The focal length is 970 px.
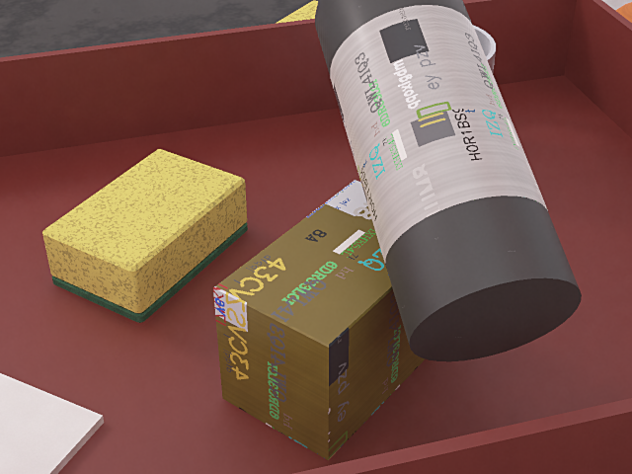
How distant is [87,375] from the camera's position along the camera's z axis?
50.9cm

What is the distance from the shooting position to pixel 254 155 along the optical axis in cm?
68.4

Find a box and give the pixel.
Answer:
[314, 328]

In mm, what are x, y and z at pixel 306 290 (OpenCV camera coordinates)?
(-4, 25, 448)

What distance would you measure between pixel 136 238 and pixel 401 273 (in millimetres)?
185

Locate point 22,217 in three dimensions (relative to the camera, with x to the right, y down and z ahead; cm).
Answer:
(-18.9, -1.2, 62.4)

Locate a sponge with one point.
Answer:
(146, 233)

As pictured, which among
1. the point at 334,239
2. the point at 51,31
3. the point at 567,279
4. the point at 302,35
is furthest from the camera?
the point at 51,31

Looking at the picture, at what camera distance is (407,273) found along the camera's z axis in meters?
0.412

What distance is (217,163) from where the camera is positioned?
2.218 ft

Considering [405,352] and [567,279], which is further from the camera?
[405,352]

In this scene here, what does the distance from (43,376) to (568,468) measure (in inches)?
10.62

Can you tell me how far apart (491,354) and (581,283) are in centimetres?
14.3

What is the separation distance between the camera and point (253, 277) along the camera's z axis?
45.6 cm

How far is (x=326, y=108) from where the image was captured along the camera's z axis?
2.412 ft

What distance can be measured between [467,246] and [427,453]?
0.085m

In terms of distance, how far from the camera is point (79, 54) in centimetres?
65.6

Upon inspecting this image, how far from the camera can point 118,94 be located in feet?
2.234
